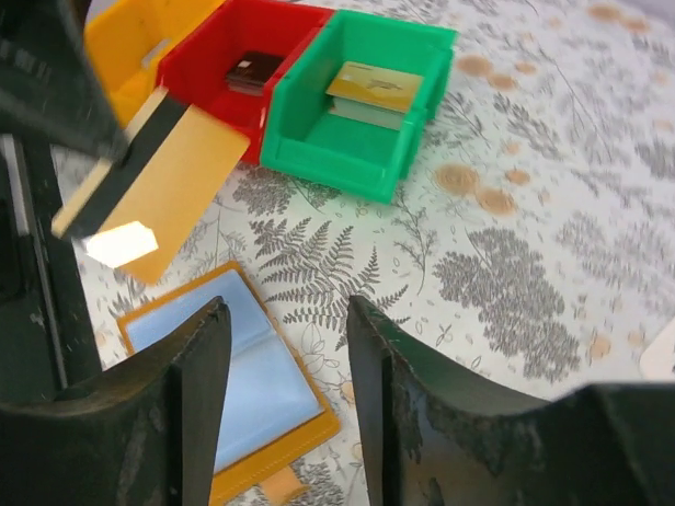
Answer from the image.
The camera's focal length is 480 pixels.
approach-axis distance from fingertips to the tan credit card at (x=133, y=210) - 0.066 meters.
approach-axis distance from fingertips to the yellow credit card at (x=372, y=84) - 0.342 meters.
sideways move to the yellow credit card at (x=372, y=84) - 0.081 meters right.
